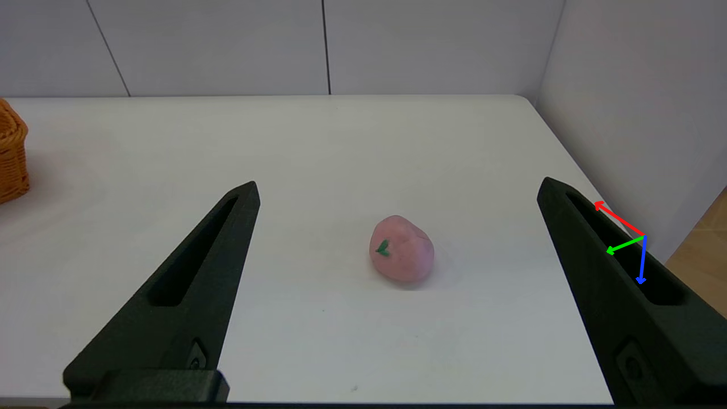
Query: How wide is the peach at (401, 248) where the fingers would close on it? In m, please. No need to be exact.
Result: 0.07
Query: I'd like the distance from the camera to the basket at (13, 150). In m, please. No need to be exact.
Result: 0.45
